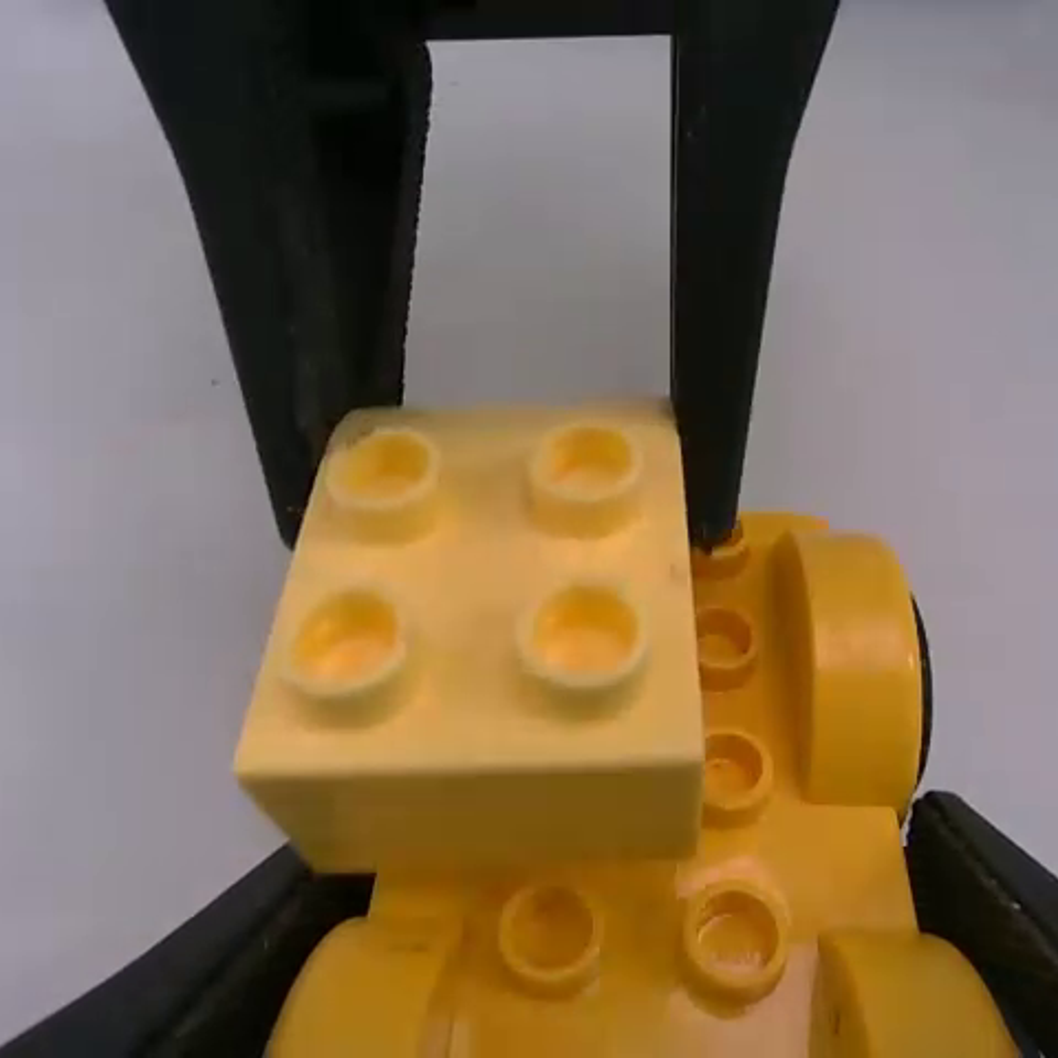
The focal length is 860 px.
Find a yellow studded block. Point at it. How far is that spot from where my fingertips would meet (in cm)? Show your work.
Where the fingertips would meet: pixel (640, 849), depth ≈ 9.5 cm
Yellow studded block: pixel (477, 693), depth ≈ 6.4 cm
Forward = object depth − fingertip depth = 6.4 − 9.5 = -3.1 cm
Right of the fingertips ≈ -1.2 cm
Down from the fingertips ≈ -2.3 cm
Total distance = √(forward² + right² + down²) = √((-3.1)² + (-1.2)² + (-2.3)²) = 4.0 cm
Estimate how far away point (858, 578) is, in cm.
8.8
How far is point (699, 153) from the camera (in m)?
0.074
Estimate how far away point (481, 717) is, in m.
0.063
